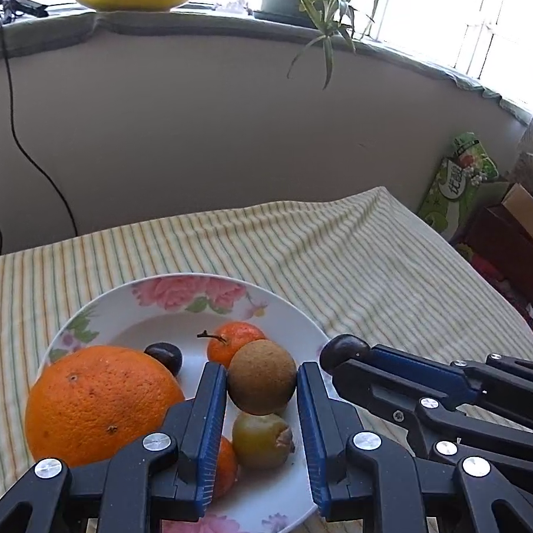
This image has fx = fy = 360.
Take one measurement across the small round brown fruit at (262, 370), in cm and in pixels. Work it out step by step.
Real size: about 2.6 cm
Edges: (262, 340), (262, 414)
Size in pixels = 414 - 340 = 74 px
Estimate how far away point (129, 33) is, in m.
0.319
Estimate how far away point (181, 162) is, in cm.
47.0
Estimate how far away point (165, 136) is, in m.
0.433
